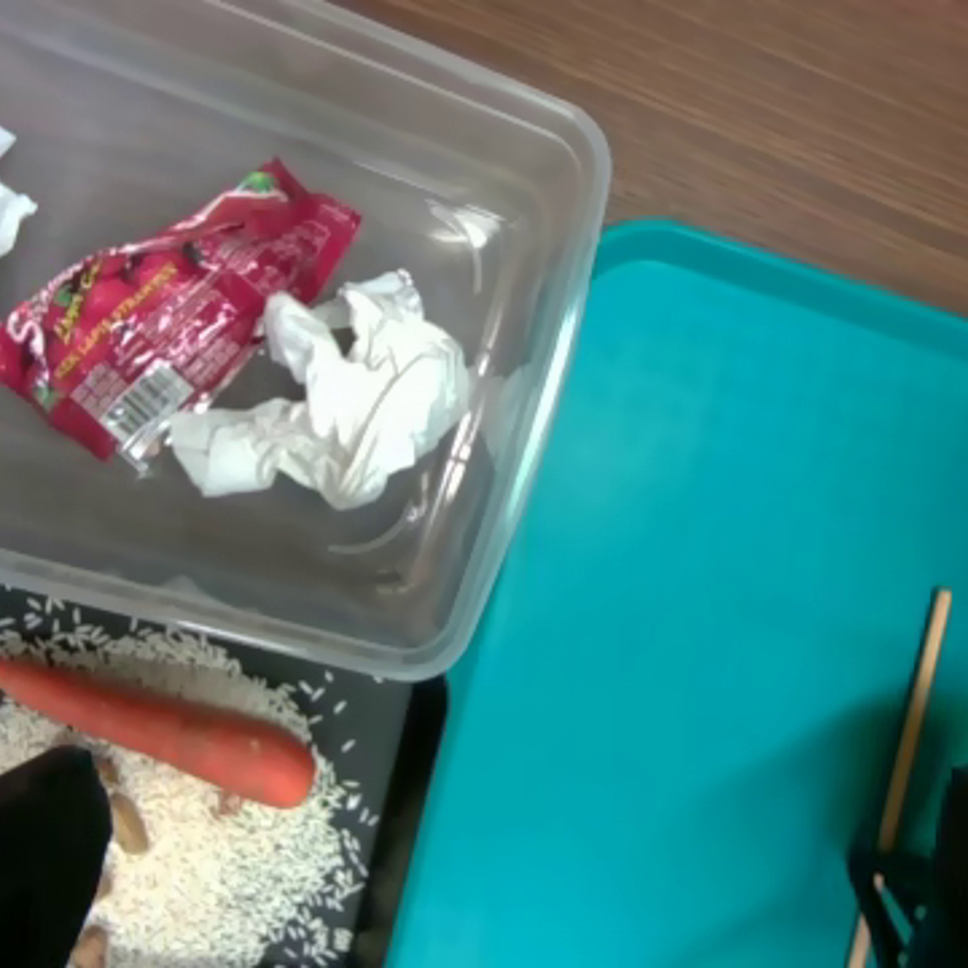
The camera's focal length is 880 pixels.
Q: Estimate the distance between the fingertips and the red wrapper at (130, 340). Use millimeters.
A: 284 millimeters
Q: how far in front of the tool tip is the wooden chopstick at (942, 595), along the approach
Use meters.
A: 0.276 meters
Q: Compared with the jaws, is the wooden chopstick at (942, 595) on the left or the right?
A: right
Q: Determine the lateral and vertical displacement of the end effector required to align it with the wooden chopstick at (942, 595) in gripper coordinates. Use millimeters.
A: right: 198 millimeters, down: 155 millimeters
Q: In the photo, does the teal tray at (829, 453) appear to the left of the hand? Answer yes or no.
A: no
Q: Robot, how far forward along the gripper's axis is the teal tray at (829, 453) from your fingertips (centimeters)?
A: 29.4 centimeters
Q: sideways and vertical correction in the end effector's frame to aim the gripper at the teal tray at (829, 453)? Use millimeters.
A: right: 139 millimeters, down: 90 millimeters
